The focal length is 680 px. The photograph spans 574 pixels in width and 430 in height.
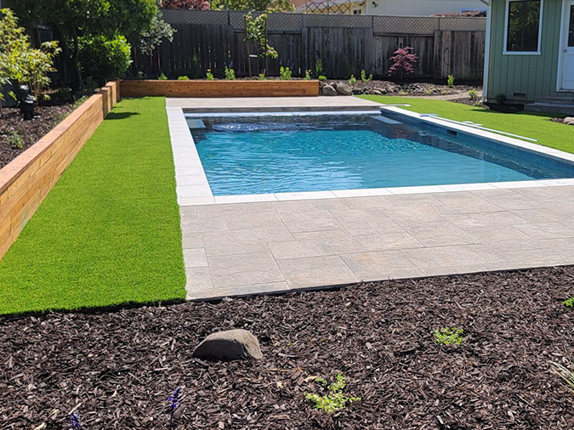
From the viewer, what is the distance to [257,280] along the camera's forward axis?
4.13 m

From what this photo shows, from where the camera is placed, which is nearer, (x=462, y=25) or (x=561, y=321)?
(x=561, y=321)

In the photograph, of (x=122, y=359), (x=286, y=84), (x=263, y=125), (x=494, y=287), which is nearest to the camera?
(x=122, y=359)

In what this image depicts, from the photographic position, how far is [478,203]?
603 cm

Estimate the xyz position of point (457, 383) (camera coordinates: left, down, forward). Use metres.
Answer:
(-0.74, 0.74, 2.92)

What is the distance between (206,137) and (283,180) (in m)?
3.88

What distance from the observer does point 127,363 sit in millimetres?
3220

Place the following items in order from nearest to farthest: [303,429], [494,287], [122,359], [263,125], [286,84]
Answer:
[303,429] < [122,359] < [494,287] < [263,125] < [286,84]

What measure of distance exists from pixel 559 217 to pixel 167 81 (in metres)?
13.4

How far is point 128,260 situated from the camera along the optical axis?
4527 mm

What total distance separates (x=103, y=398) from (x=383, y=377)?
1.19 meters

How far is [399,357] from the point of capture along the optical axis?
319cm

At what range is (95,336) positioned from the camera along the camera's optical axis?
3.49 metres

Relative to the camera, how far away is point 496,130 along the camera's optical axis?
1087 cm

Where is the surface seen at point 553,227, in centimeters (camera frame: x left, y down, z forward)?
(-211, 10, 518)

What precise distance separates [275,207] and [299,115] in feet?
29.3

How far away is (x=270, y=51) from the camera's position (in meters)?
18.8

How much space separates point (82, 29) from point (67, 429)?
40.9 feet

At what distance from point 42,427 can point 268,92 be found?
607 inches

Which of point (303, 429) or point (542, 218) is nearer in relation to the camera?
point (303, 429)

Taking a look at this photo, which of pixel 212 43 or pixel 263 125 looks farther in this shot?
pixel 212 43

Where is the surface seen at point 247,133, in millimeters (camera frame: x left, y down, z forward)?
(716, -1523, 12818)

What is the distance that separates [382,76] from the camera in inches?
802
